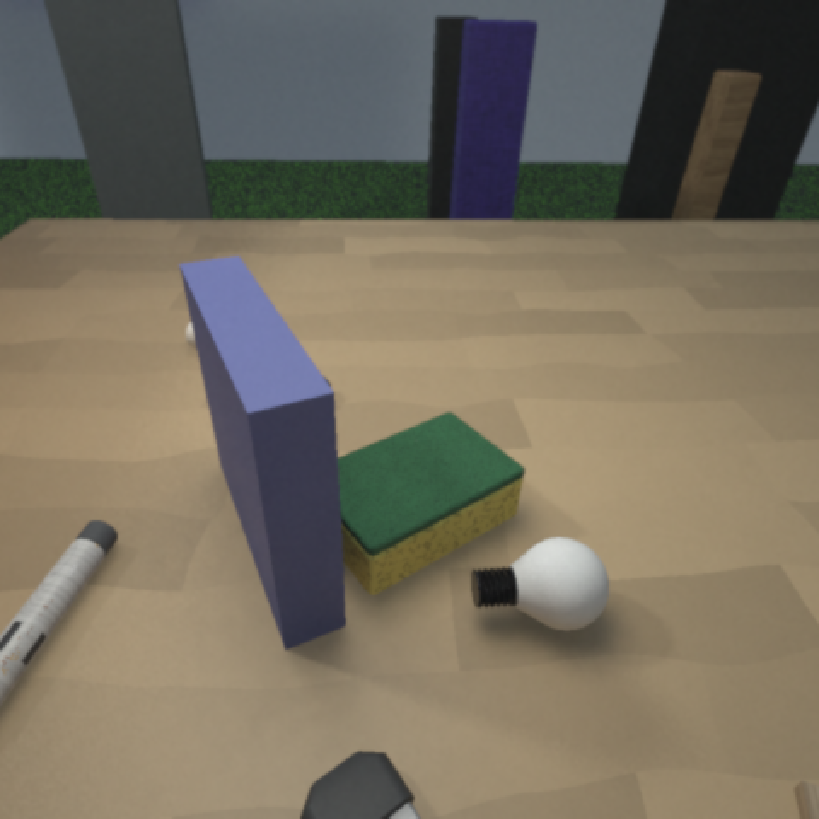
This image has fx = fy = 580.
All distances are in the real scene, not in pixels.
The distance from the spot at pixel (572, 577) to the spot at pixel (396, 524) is 8 centimeters.
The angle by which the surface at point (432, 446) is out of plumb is 90°.
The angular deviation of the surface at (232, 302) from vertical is 90°.
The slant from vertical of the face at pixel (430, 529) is 2°.
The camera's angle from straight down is 55°.
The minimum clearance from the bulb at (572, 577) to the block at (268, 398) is 6 centimeters.
